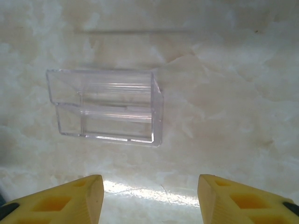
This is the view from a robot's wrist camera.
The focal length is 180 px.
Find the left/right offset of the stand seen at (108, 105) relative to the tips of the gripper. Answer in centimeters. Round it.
5 cm left.
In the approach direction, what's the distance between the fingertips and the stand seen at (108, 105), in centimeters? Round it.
Around 14 cm.
